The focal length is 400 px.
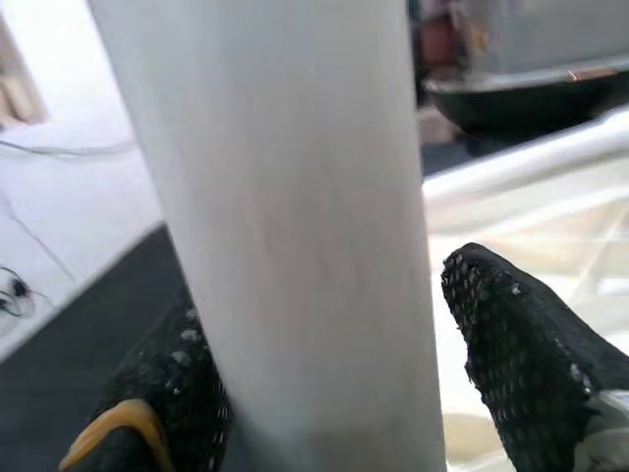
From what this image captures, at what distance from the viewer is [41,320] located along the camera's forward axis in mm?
367

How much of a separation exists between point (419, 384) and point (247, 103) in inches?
1.95

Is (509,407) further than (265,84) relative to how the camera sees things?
Yes

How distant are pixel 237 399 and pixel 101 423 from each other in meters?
0.02

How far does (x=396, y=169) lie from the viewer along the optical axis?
5.8cm

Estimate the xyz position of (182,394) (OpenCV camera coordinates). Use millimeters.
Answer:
(-20, 25, 60)

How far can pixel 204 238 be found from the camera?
5.6 cm

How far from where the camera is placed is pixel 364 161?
54 mm

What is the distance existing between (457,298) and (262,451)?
0.167 feet

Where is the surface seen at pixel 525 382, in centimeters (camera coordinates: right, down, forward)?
(3.4, 2.5, 6.5)

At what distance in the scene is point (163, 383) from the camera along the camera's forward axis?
0.06 meters

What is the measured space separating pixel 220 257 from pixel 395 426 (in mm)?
38

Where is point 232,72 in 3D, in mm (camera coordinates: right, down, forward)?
(-10, -19, 48)

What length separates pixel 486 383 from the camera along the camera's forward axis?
7.5 centimetres

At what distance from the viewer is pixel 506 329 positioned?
70mm

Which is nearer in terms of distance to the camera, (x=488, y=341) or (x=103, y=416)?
(x=103, y=416)

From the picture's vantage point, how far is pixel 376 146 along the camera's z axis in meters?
0.06

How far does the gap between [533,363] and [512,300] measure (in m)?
0.01

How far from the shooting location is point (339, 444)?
61 millimetres

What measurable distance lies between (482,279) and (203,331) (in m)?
0.06
